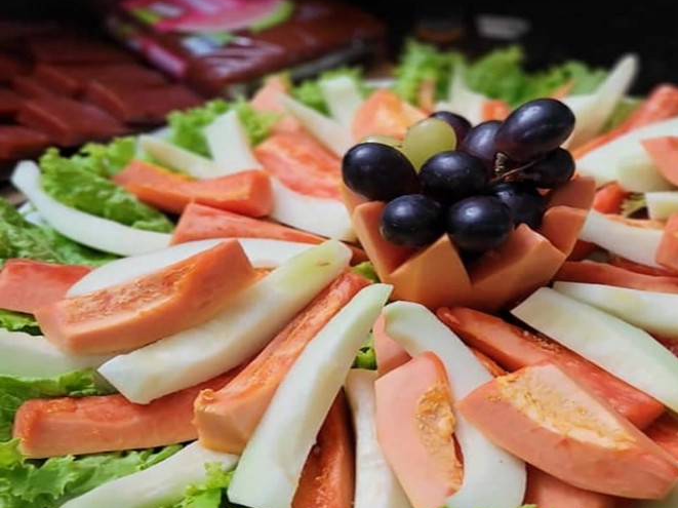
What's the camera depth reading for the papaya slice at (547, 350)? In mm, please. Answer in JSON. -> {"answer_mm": 657}
